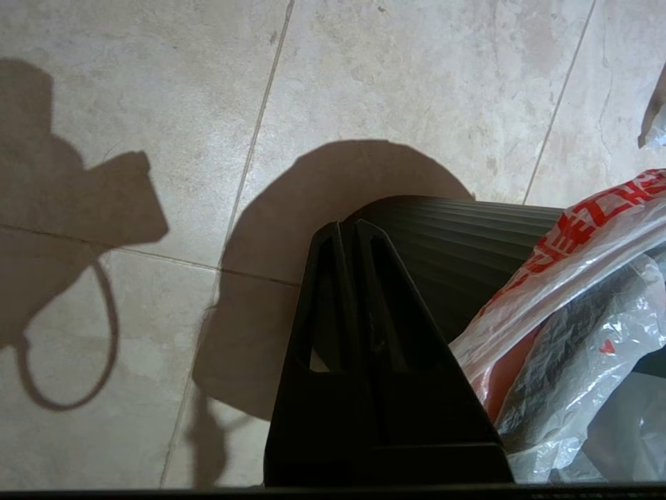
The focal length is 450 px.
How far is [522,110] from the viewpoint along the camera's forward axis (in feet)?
1.545

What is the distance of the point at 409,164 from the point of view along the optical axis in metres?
0.435

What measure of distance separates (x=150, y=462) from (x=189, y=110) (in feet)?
1.015

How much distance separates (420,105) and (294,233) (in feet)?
0.552

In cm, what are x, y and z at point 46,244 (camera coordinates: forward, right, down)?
(33.3, -22.0, -0.4)

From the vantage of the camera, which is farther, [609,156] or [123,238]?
[609,156]

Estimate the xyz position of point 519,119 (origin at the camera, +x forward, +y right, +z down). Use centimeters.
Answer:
(47.2, 18.8, -13.3)

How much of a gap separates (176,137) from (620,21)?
1.571ft

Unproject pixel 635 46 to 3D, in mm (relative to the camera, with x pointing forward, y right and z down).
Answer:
(512, 327, -221)

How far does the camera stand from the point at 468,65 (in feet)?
1.437

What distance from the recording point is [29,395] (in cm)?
34.7

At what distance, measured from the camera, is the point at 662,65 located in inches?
21.04

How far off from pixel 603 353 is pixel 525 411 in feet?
0.109

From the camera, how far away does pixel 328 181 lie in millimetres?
409

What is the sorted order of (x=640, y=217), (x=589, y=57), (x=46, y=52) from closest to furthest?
1. (x=640, y=217)
2. (x=46, y=52)
3. (x=589, y=57)

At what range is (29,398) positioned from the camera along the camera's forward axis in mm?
347

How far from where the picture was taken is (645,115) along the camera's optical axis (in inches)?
21.26

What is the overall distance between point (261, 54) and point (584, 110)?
1.162ft

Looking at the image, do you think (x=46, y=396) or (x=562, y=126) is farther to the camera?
(x=562, y=126)

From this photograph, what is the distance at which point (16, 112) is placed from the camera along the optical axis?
0.314 m

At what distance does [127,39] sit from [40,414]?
30.6cm

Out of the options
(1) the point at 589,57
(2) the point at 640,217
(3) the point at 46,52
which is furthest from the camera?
(1) the point at 589,57

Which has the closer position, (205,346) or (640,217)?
(640,217)
